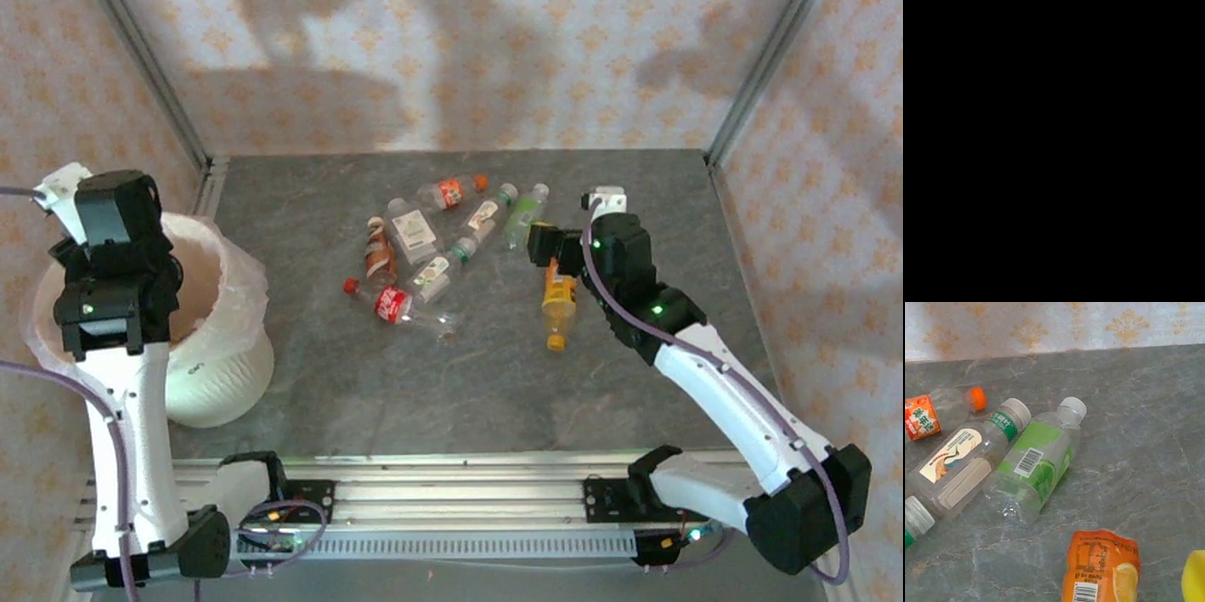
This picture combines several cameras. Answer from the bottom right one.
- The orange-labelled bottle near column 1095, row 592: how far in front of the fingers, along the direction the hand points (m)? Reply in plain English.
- Depth-wise, along the approach, the orange-labelled bottle near column 1095, row 592 lies in front of the fingers by 0.127 metres.
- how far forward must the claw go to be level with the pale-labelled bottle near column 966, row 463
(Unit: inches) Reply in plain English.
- Only counting the approach direction, the pale-labelled bottle near column 966, row 463 is forward of the fingertip plane by 10.3 inches.
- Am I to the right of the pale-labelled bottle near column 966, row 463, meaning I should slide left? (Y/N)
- Y
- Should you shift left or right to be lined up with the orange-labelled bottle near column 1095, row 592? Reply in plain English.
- To grasp the orange-labelled bottle near column 1095, row 592, the jaws have to slide right.
